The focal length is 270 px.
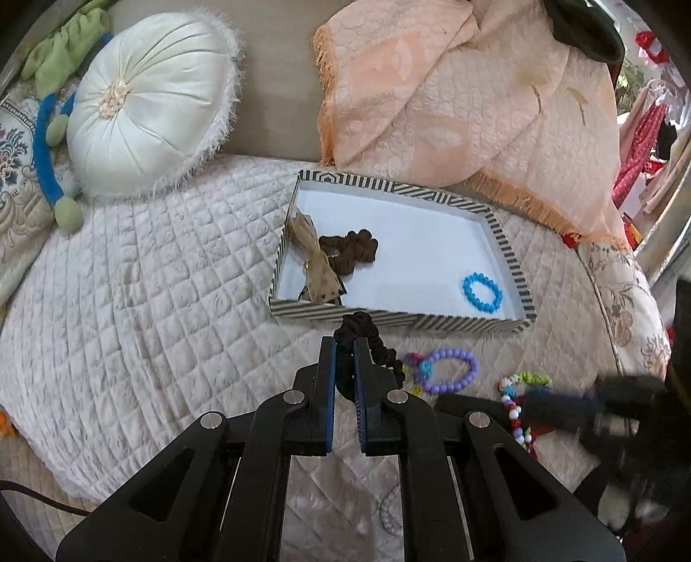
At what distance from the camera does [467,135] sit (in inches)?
14.57

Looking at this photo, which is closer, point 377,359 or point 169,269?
point 377,359

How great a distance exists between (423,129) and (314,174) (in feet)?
0.691

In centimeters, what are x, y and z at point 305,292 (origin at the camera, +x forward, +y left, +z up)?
(26.8, 3.7, -0.9)

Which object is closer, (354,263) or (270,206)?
(354,263)

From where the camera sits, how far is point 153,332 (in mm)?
226

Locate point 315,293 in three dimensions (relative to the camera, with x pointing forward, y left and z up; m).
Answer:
(0.259, 0.025, -0.009)

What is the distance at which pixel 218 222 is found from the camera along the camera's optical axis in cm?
33.4

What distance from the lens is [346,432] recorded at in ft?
0.677

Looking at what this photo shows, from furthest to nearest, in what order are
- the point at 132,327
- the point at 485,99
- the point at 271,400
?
1. the point at 485,99
2. the point at 132,327
3. the point at 271,400

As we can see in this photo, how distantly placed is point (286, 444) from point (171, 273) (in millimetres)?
289

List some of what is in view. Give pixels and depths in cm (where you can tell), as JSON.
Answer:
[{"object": "peach fringed blanket", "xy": [454, 95], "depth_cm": 34.2}, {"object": "white round cushion", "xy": [146, 100]}, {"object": "brown scrunchie", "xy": [352, 250], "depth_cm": 30.6}, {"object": "black scrunchie", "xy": [374, 341]}, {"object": "purple bead bracelet", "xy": [449, 369]}, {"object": "beige bow clip", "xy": [312, 255], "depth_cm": 28.1}]

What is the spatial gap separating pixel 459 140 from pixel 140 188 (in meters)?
0.539

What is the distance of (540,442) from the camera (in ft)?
0.666

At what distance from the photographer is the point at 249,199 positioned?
370mm

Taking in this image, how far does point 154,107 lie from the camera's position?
0.843 feet

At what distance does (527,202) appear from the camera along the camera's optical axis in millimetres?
453

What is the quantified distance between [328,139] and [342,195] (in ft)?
0.401
